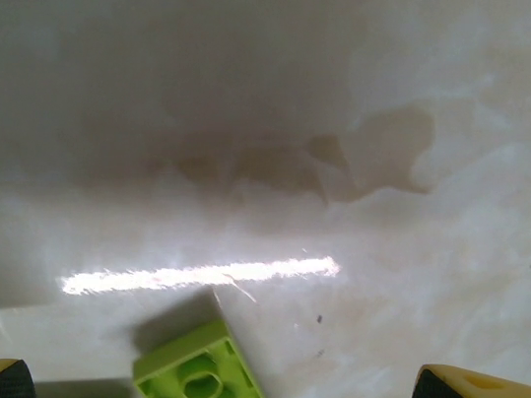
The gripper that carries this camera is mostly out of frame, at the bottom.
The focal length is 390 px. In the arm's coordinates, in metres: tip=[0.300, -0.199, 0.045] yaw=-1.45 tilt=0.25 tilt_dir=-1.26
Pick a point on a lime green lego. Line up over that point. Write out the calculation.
Lime green lego: pixel (195, 379)
Spot straight below the gripper: (202, 326)
Offset right in the image ≈ -0.001 m
Offset up in the image ≈ -0.020 m
Image right, in the arm's axes = (cos(yaw), sin(yaw)) = (cos(-1.45), sin(-1.45)) = (0.121, -0.993)
Image up, in the arm's axes = (-sin(yaw), cos(yaw)) = (0.993, 0.121)
Move = offset right × image right + offset up × image up = -0.001 × (0.121, -0.993) + (-0.020) × (0.993, 0.121) = (-0.020, -0.001) m
Goal = tip + move = (0.300, -0.199) + (-0.020, -0.001) = (0.280, -0.200) m
Length of the move = √((-0.020)² + (-0.001)²) = 0.02002 m
Lined up before the move (within 0.02 m)? 0.02002 ≥ 0.02, so no
